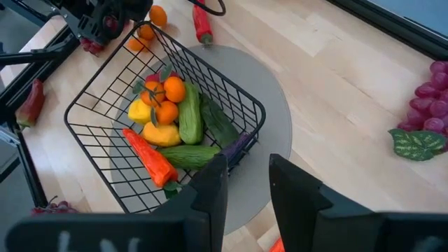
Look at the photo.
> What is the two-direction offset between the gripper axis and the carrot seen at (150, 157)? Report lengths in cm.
Aligning the claw with the carrot seen at (150, 157) in the gripper's frame takes 13.2cm to the left and 12.6cm down.
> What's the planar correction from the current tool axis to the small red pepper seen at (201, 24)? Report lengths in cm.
To line the gripper up with the small red pepper seen at (201, 24) in its own frame, it should move 5.6cm to the left and 8.5cm up.
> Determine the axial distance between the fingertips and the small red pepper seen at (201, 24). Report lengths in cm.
40.3cm ahead.
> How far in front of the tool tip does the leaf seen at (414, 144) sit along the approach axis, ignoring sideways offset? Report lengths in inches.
6.7in or so.
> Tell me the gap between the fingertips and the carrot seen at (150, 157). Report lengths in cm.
roughly 29.7cm
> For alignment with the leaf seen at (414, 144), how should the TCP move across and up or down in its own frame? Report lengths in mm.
The in-plane displacement from the gripper axis to the leaf seen at (414, 144) amounts to 240mm to the right and 71mm down.
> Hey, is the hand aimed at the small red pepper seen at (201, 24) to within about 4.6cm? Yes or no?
No
